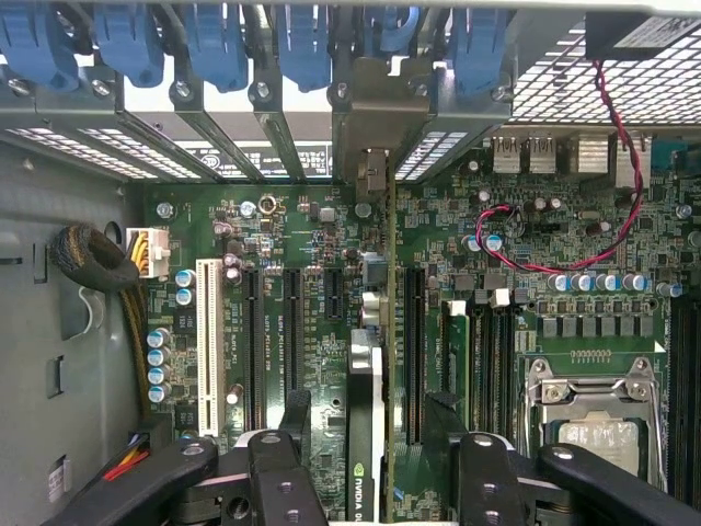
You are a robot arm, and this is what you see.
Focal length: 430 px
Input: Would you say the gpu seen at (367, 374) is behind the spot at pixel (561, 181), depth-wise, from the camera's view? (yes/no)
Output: No.
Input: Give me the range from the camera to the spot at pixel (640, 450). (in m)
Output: 0.224 metres.
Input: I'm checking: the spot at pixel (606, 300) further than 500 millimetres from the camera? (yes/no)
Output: No.
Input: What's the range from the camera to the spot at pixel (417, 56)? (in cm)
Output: 10.8 centimetres.
